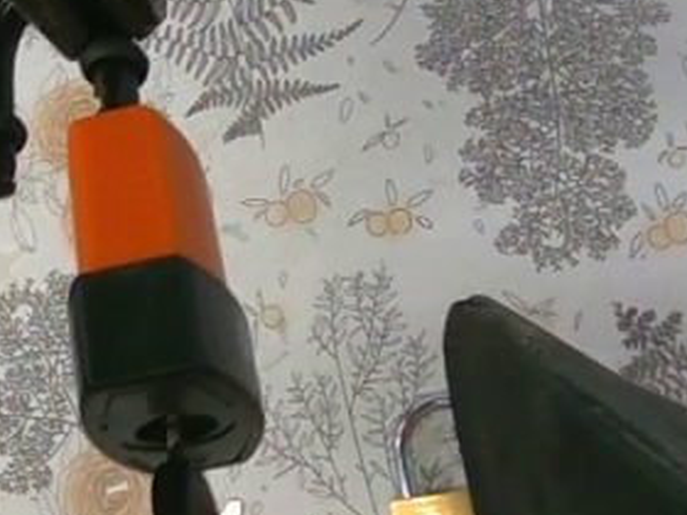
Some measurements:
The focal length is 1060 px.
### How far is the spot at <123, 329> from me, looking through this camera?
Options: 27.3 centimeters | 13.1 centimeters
13.1 centimeters

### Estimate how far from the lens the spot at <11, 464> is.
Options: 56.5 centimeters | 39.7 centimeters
39.7 centimeters

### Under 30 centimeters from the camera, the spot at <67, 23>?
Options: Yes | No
Yes

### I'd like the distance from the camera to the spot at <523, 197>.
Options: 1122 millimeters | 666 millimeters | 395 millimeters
395 millimeters

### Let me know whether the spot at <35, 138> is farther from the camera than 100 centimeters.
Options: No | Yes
No

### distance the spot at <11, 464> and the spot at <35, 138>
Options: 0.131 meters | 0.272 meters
0.131 meters

